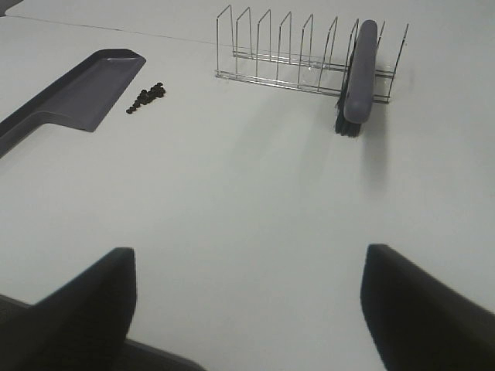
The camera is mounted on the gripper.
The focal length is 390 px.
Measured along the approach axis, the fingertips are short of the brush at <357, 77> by 33.8 centimeters.
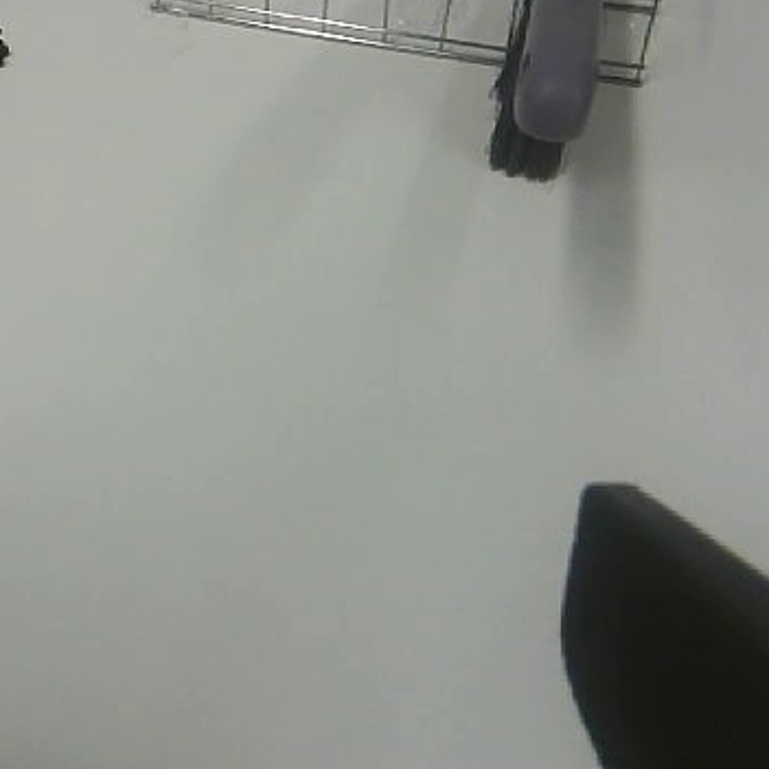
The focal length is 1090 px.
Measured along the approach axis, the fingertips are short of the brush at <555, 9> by 34.0 centimeters.
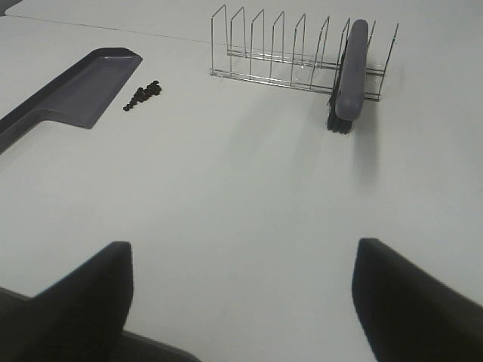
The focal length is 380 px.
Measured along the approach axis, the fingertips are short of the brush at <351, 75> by 33.7 centimeters.
